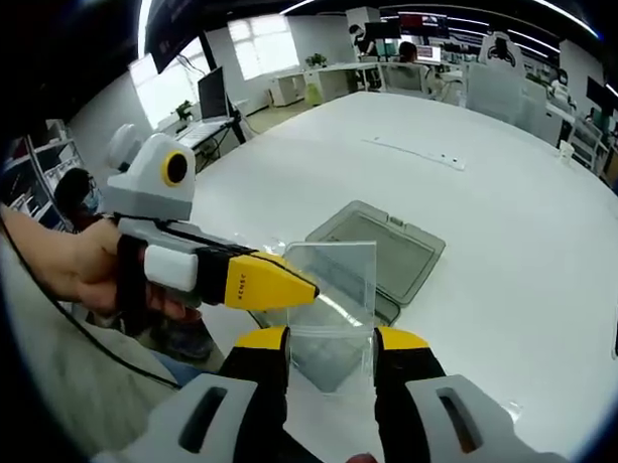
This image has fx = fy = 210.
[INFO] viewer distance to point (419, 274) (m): 0.235
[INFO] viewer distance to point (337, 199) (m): 0.404
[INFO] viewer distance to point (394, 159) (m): 0.460
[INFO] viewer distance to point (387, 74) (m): 1.518
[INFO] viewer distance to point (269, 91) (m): 3.959
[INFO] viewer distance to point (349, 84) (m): 3.547
